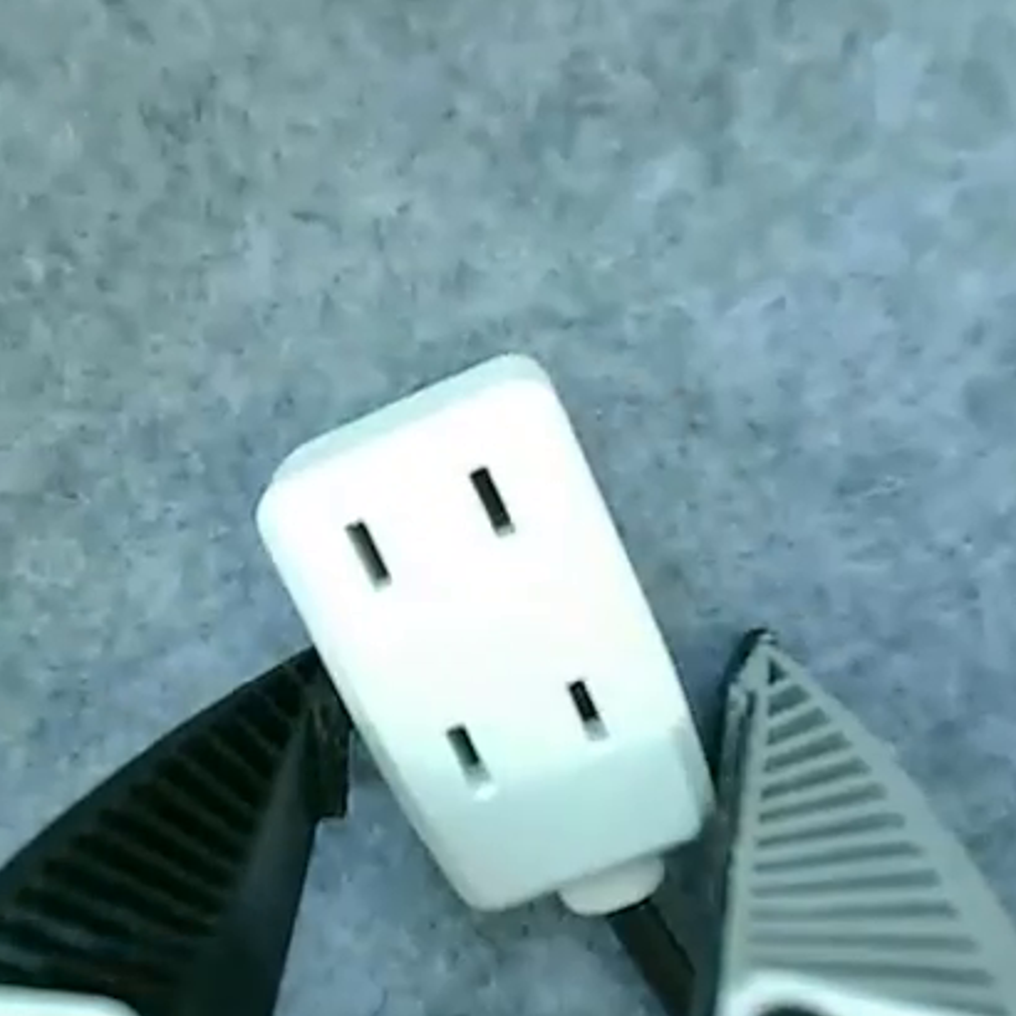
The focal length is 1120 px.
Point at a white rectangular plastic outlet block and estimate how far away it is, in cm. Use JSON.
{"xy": [464, 620], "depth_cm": 10.1}
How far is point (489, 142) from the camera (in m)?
0.107
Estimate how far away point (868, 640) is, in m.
0.117
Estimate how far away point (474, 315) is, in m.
0.112
